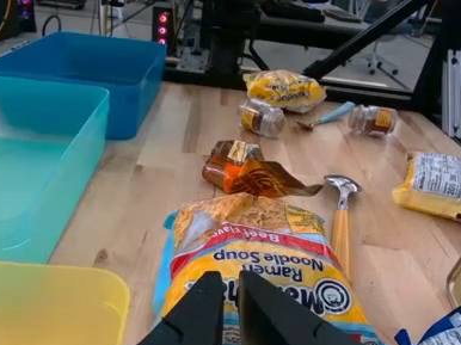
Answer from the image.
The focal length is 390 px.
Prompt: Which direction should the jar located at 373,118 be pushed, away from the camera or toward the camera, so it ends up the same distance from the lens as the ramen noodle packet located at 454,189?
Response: Toward the camera.

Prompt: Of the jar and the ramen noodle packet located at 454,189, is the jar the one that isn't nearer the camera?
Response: Yes.

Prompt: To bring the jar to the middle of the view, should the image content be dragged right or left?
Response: Left.

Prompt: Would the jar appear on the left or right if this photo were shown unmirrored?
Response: Right.

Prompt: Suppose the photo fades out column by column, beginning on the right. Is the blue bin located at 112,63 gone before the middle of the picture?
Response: No.

